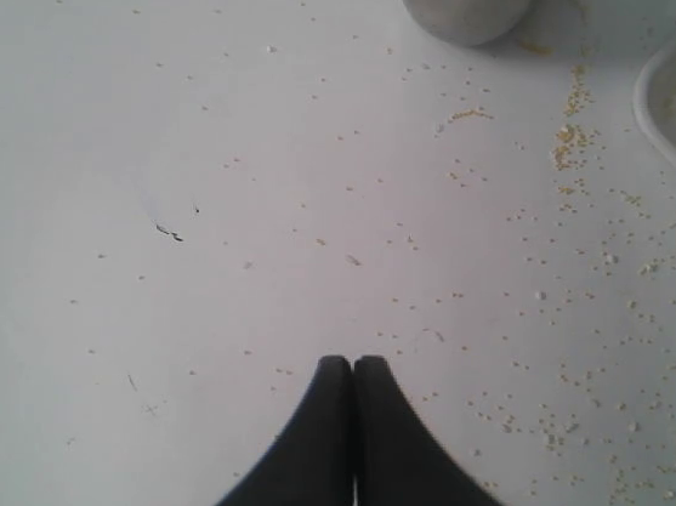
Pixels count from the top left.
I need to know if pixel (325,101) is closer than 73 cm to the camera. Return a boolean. True
